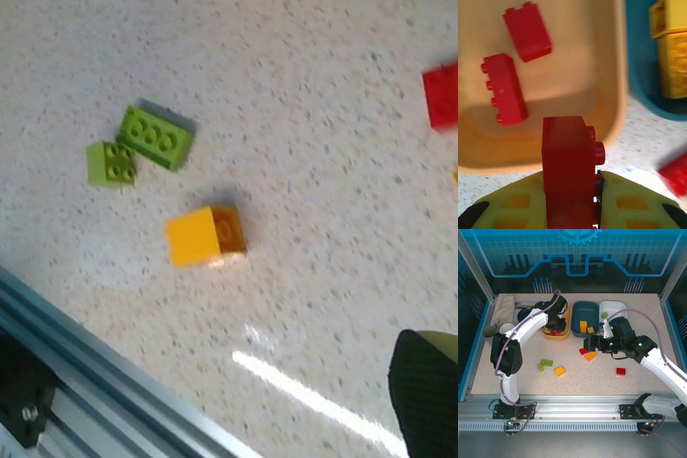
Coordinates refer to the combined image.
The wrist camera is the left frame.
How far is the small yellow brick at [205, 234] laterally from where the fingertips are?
Right by 2.3 cm

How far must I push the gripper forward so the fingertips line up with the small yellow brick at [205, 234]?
21.5 cm

